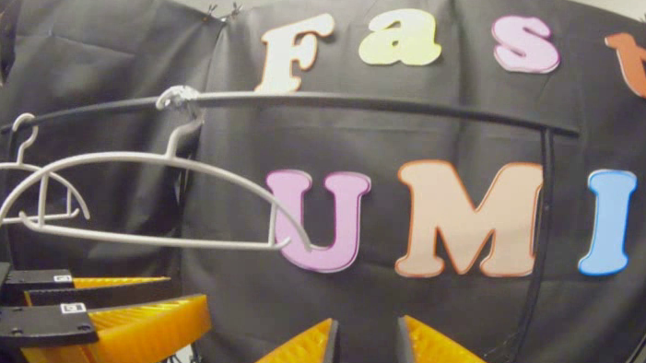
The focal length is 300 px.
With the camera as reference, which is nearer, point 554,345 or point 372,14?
point 554,345

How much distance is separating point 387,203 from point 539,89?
21.88 inches

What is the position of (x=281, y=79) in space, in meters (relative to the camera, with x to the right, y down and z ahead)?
(-0.149, -0.391, 0.939)

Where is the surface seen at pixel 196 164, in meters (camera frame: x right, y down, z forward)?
(-0.154, -0.025, 0.334)

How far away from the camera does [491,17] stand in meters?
0.672

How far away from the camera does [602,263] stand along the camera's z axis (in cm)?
47.1

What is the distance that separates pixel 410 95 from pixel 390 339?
2.524ft

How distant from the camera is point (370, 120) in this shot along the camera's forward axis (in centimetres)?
77.4

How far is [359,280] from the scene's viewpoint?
745 millimetres

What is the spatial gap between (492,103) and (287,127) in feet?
1.958

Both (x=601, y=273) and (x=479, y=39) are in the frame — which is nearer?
(x=601, y=273)

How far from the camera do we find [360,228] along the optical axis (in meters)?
0.751

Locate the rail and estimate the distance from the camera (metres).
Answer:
(372, 101), 0.319 metres

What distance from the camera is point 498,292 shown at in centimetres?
60.1

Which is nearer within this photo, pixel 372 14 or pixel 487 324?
pixel 487 324

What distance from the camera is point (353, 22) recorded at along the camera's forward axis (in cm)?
86.6

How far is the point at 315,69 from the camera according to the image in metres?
0.889

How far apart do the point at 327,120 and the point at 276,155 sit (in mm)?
195

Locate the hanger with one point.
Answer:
(142,158)
